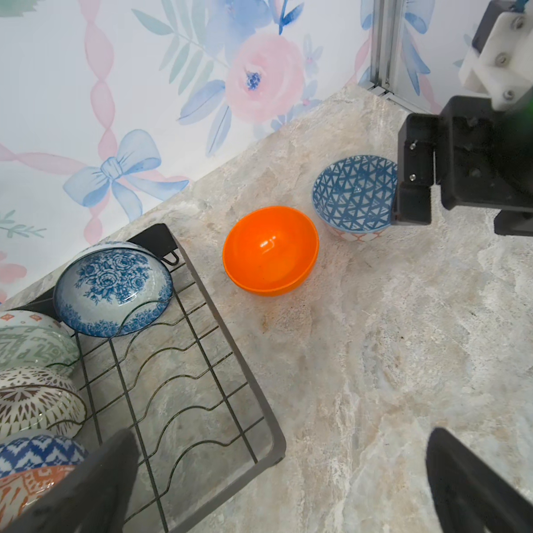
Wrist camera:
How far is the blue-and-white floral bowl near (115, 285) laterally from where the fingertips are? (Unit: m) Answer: Left: 0.21 metres
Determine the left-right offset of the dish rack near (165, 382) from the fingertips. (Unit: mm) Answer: Left: 122 millimetres
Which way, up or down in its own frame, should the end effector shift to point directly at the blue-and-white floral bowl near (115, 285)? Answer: Down
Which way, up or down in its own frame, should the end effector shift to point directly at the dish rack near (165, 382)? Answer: Down
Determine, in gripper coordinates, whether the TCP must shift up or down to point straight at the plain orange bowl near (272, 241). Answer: Down
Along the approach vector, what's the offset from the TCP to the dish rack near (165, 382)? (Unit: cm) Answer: 18 centimetres
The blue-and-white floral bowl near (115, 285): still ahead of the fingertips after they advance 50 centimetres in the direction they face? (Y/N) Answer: N
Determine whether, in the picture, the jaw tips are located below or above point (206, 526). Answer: Above
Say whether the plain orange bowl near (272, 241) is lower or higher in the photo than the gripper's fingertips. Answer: Higher
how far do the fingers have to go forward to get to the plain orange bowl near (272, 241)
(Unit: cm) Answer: 29 centimetres
